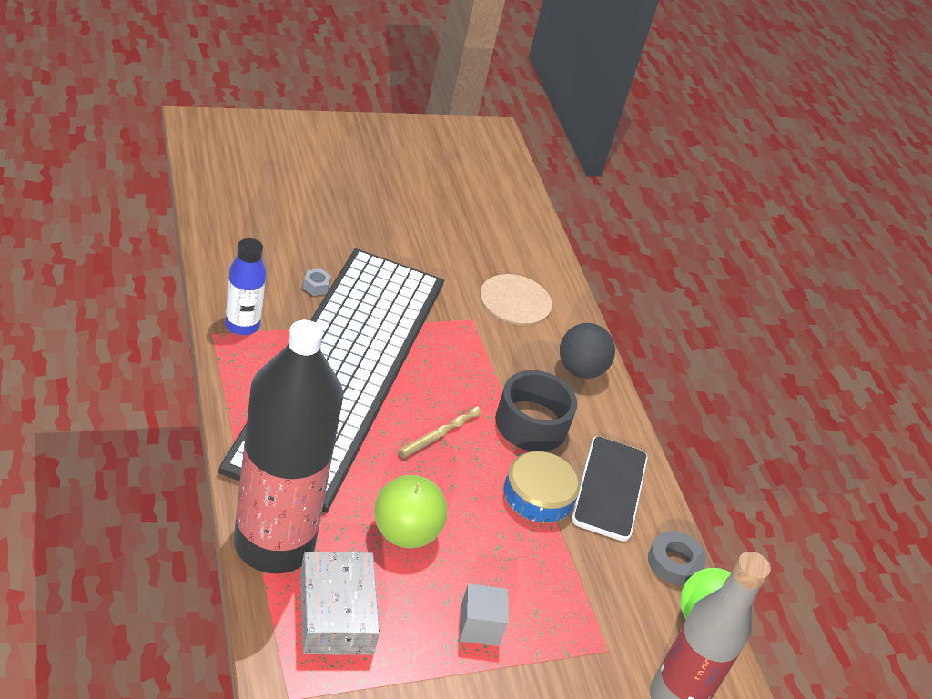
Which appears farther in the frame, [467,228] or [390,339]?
[467,228]

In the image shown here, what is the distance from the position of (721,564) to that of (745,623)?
52.18 inches

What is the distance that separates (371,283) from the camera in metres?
1.67

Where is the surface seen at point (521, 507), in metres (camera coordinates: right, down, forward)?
(0.063, 0.180, 1.438)

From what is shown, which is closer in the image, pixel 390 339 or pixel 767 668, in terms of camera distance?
pixel 390 339

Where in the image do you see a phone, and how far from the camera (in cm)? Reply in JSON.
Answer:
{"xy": [610, 489], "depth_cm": 149.7}

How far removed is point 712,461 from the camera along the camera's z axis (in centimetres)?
269.1

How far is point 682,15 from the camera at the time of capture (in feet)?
13.63

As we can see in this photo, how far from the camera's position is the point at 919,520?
2.69 meters

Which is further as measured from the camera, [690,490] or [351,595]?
[690,490]

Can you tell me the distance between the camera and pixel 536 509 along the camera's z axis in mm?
1429

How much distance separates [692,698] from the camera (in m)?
1.26

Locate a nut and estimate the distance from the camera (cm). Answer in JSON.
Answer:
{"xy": [314, 279], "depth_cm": 166.9}

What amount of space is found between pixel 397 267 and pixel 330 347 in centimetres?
19.2

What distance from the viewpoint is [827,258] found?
10.886 ft

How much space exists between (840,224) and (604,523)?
2.23 m

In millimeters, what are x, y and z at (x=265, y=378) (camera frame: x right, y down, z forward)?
(-187, 27, 1176)

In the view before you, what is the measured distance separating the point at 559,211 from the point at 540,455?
182.6 cm

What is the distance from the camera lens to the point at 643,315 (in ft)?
9.84
